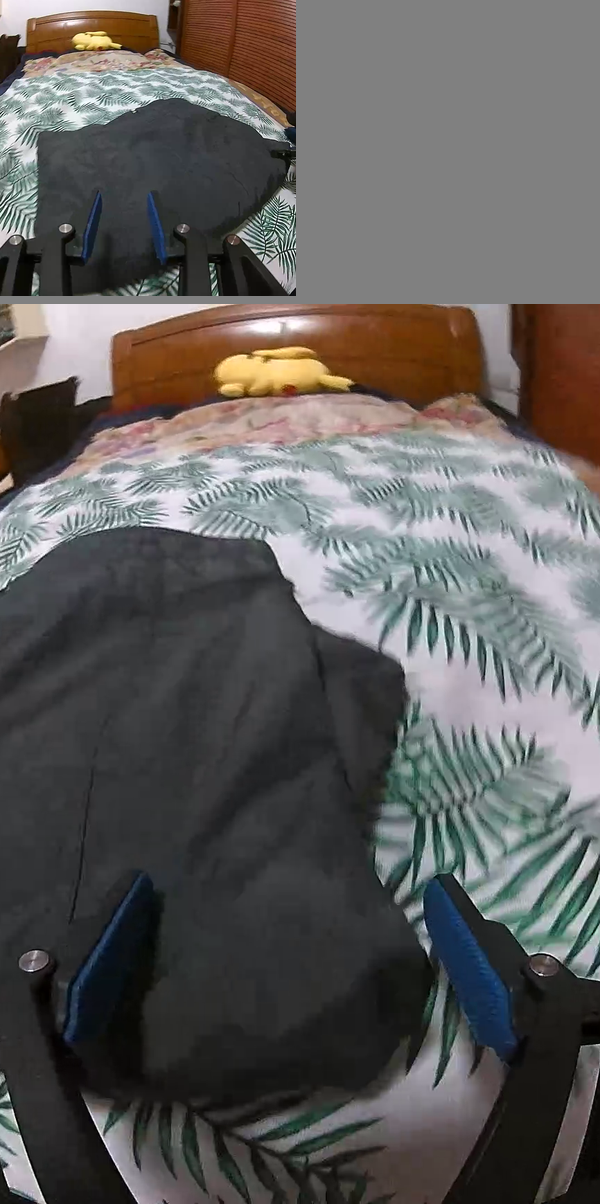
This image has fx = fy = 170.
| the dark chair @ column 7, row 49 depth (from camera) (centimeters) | 75 |
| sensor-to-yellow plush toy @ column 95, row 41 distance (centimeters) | 131 |
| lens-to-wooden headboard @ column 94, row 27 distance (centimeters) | 138 |
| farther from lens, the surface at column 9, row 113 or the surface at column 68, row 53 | surface at column 68, row 53 |
